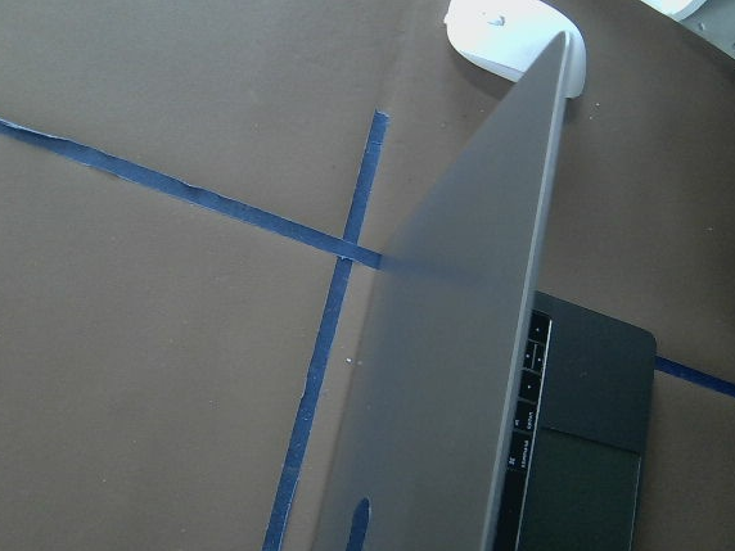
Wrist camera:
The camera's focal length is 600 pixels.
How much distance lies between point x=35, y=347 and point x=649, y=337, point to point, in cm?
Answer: 37.1 cm.
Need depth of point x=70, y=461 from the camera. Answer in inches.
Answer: 10.7 in.
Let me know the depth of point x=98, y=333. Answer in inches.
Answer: 11.3 in.
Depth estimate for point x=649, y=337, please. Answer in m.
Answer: 0.409 m.
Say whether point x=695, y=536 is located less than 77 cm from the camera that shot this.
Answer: Yes.
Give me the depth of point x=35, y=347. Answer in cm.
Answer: 27.5 cm.
